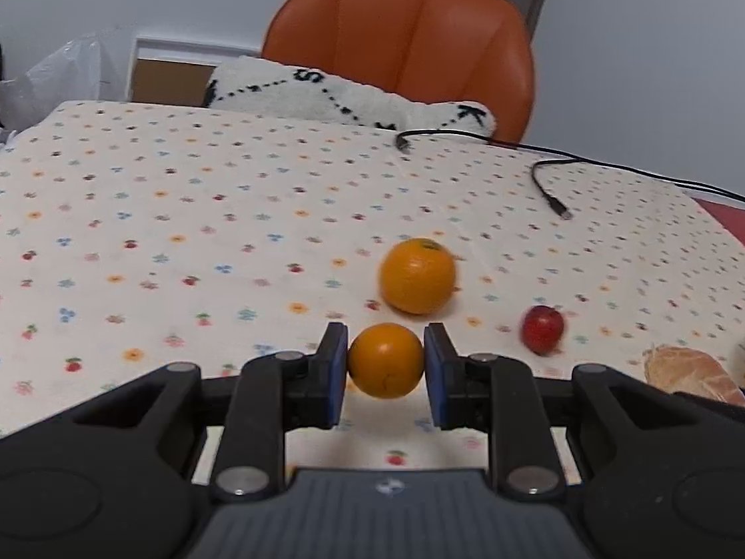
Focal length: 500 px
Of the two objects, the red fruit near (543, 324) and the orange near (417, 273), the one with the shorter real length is the red fruit.
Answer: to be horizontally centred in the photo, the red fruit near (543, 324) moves left.
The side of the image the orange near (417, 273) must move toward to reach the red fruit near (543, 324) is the right.
